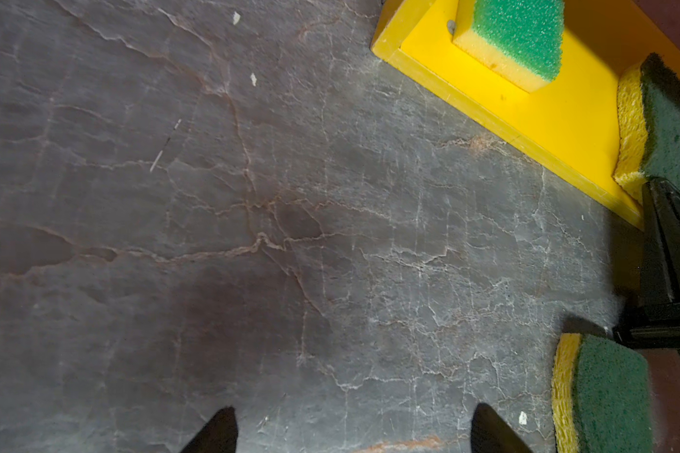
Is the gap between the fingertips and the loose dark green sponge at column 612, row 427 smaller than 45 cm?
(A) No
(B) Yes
B

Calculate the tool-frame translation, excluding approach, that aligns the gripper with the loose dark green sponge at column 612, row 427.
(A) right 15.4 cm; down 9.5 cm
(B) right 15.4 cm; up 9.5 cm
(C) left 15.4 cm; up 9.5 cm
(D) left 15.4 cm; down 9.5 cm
A

